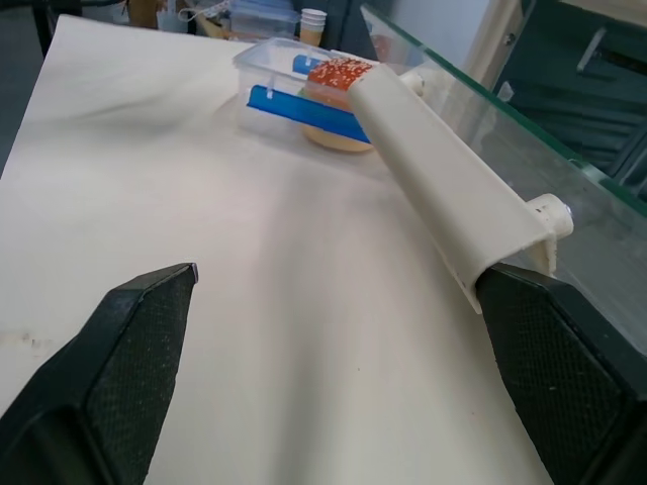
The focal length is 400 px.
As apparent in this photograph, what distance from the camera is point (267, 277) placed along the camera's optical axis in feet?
0.824

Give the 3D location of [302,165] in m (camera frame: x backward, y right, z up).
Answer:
(-0.374, -0.014, 0.071)

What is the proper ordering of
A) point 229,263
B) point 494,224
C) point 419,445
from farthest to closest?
point 229,263, point 419,445, point 494,224

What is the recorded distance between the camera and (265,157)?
14.69 inches

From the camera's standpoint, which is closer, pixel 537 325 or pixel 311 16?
pixel 537 325

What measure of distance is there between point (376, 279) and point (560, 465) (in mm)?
201

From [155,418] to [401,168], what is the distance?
10.6cm

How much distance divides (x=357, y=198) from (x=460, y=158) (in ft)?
0.726

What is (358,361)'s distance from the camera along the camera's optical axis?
0.701ft

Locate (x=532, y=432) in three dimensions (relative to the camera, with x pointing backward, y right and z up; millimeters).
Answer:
(-74, 40, -36)

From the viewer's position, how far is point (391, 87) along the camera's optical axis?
168 mm

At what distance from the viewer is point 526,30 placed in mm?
256

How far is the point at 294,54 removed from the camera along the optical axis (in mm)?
462

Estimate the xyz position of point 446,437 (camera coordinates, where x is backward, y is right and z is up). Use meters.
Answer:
(-0.188, 0.061, -0.094)

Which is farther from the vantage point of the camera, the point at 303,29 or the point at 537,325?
the point at 303,29

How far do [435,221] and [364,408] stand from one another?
4.55 inches

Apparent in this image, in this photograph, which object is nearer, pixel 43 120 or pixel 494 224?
pixel 494 224

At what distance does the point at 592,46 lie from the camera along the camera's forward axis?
0.269m

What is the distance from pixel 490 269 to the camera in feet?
0.298

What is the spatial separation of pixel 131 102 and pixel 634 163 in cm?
47.8

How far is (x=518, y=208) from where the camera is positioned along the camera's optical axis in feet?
0.342

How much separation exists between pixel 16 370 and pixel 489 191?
0.206m

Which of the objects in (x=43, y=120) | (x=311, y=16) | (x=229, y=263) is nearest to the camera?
(x=229, y=263)
